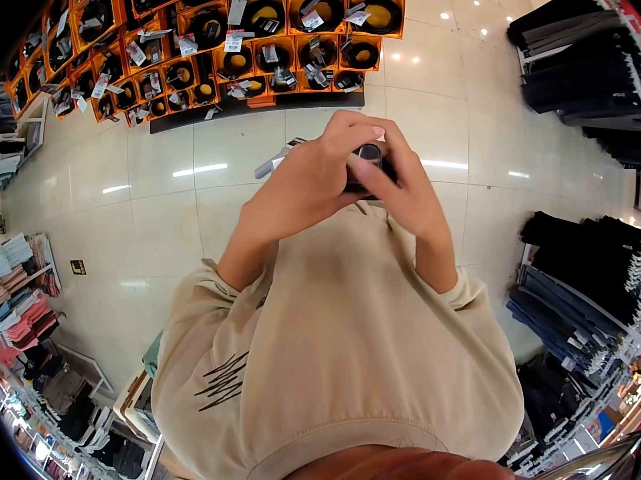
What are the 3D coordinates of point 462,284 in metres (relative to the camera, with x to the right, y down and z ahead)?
(0.231, 0.072, 0.352)

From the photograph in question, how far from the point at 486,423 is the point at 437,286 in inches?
8.07

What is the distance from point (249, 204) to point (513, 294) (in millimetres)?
2047

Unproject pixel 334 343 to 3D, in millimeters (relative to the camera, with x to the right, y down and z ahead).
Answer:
(12, 99, 223)

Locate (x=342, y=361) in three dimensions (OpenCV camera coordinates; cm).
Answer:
(1.9, 10.9, 20.3)

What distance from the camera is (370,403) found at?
0.548ft

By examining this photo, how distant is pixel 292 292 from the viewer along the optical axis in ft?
0.960

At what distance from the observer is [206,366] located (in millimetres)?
198

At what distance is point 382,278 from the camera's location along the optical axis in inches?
13.81

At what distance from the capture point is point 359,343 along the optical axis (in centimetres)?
22.5

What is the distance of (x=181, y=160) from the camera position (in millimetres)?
1403

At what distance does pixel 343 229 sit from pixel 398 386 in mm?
301

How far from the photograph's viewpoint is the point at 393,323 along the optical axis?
260mm

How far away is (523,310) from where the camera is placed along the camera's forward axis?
1306 millimetres

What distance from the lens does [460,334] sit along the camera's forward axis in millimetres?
258
